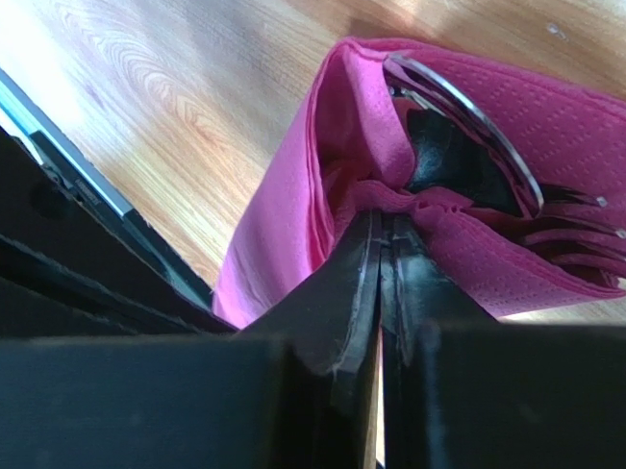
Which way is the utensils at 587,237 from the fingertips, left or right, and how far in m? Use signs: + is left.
-0.037

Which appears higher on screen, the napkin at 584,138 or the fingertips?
the napkin at 584,138

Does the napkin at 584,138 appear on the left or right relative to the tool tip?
right

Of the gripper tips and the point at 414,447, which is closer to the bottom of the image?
the point at 414,447

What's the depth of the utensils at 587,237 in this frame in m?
0.109

